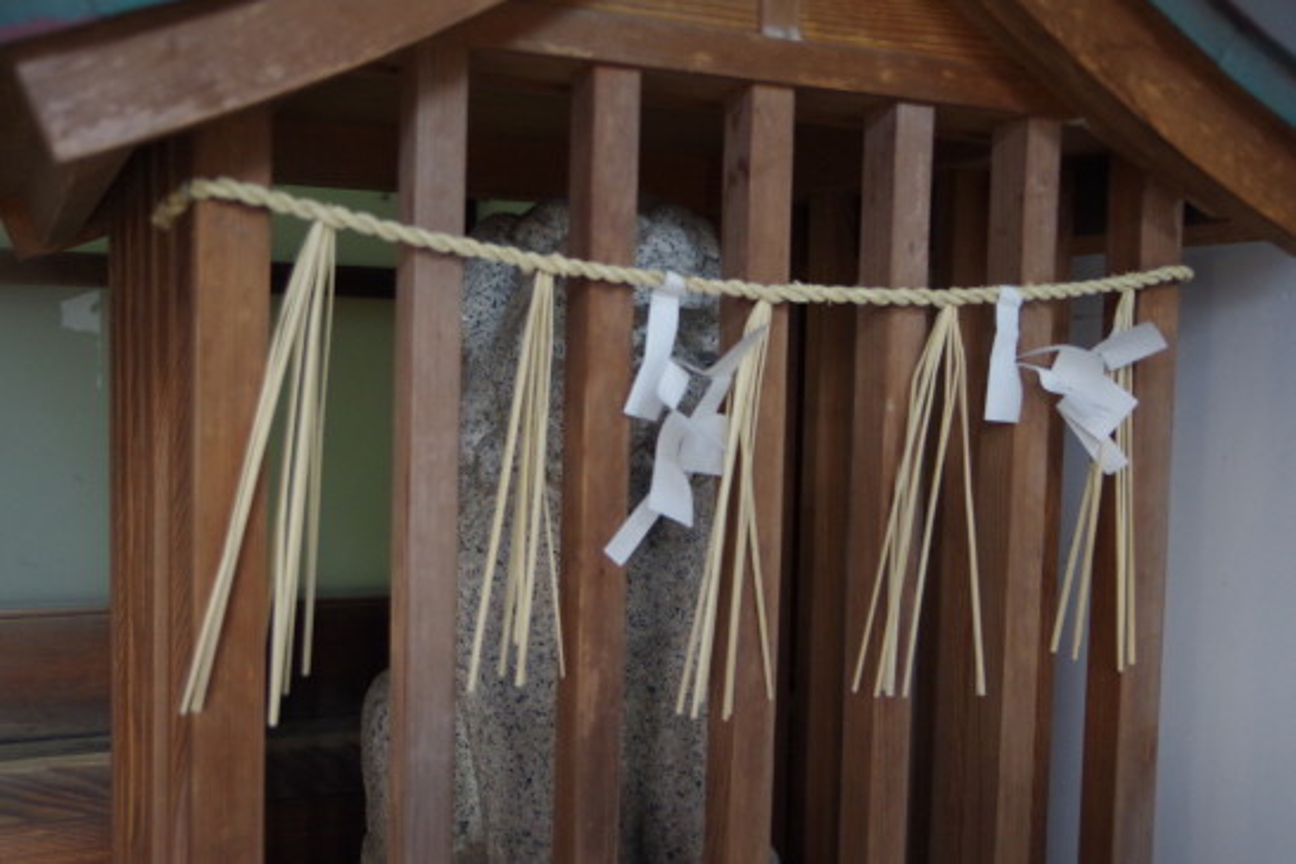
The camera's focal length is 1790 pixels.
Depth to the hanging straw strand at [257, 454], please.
1.126 m
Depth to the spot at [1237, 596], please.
1.558 m
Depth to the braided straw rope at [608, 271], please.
1.211 m
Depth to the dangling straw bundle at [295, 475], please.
1.153 m
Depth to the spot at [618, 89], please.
1.208 m
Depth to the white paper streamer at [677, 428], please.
1.263 m
